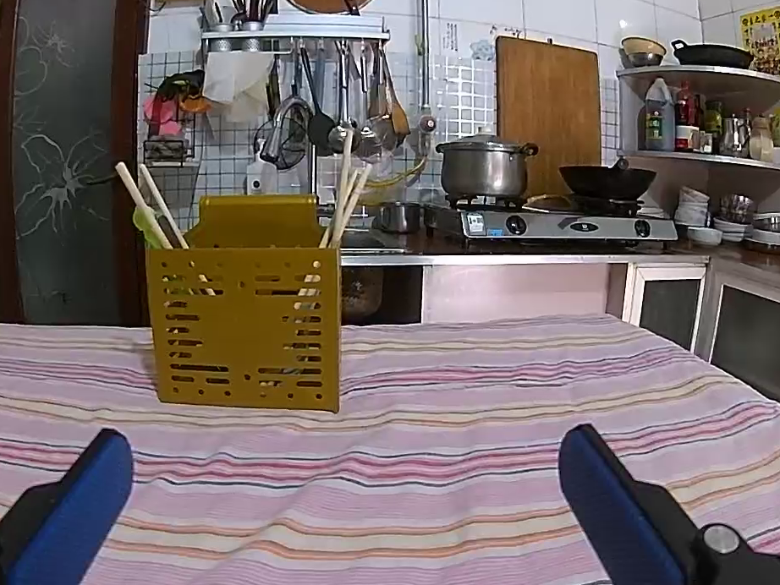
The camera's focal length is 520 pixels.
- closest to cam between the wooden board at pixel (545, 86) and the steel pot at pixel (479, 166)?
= steel pot
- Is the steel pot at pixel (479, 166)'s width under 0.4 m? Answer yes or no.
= Yes.
